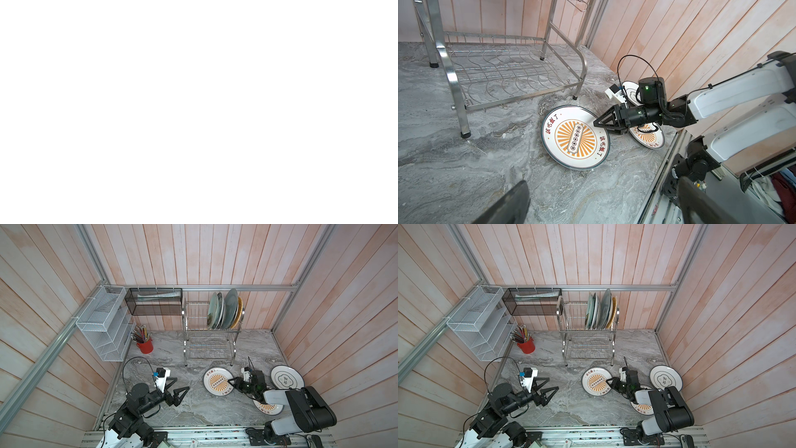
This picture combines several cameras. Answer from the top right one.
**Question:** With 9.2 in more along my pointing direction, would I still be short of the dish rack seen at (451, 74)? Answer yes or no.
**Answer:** No

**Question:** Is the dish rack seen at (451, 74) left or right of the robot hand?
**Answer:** Left

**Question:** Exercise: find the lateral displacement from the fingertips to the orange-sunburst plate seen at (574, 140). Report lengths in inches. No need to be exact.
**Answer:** 3 in to the left

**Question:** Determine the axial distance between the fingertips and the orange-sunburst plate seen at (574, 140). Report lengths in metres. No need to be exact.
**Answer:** 0.27 m

